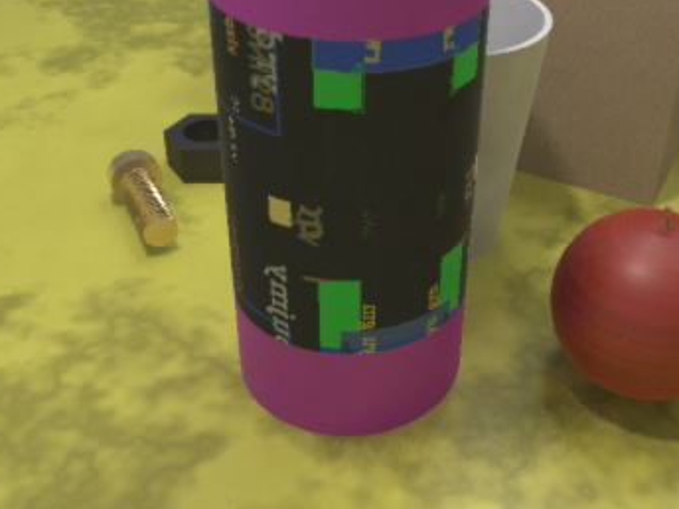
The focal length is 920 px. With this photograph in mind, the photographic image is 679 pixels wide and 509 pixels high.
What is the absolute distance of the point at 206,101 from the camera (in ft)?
1.81

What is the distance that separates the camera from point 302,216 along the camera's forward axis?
285 mm

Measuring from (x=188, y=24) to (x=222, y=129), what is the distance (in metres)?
0.38

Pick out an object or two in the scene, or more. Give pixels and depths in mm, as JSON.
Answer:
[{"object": "bolt", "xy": [143, 194], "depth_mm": 435}]

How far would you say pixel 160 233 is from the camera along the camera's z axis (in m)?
0.42

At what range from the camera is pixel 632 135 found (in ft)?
1.44

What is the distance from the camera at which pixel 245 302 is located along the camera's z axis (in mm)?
329

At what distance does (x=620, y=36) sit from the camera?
41.6 centimetres

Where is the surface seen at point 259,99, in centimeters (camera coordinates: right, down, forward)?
(-2.3, -4.5, 26.9)

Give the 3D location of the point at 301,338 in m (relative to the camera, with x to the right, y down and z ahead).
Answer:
(-0.013, 0.028, 0.317)

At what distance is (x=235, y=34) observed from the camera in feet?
0.86

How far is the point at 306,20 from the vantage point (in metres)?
0.25
